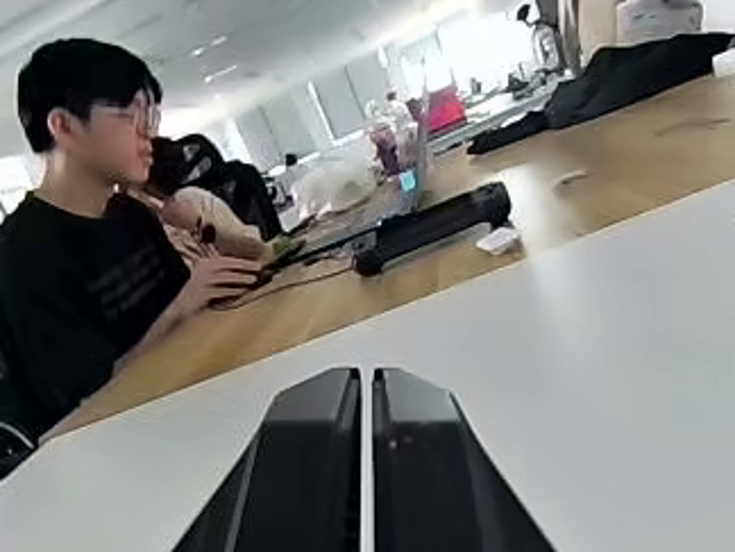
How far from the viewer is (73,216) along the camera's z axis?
118.5cm

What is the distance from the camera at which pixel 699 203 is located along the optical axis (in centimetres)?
53.1

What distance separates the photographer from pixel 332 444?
0.071 meters

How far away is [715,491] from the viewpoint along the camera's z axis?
220 millimetres

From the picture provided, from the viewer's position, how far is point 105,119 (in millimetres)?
1176

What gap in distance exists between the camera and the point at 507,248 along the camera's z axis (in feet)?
2.117

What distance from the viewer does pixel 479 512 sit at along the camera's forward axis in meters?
0.062

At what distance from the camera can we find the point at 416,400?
0.275 ft

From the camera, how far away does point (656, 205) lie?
0.577 meters
